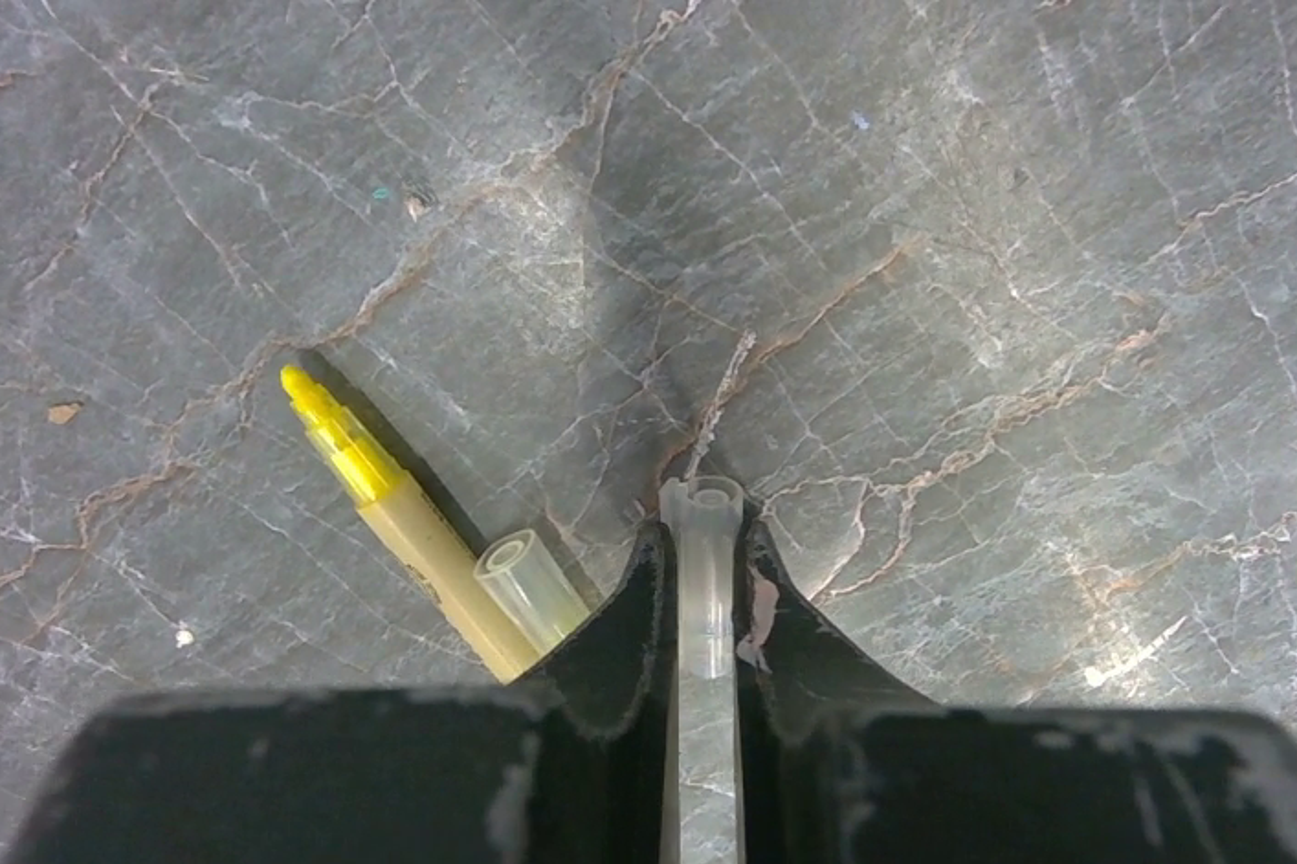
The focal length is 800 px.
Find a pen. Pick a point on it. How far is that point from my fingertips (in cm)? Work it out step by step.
Where the fingertips would meet: at (710, 542), depth: about 14.9 cm
Pen: at (397, 512), depth: about 13.8 cm
Ahead = object depth - fingertip depth = 13.8 - 14.9 = -1.1 cm
Right of the fingertips: about -5.4 cm
Down from the fingertips: about -0.6 cm
Straight-line distance = sqrt(ahead^2 + right^2 + down^2) = sqrt((-1.1)^2 + (-5.4)^2 + (-0.6)^2) = 5.5 cm
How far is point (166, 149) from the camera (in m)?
0.118
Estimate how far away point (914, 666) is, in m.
0.165
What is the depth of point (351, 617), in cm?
15.8
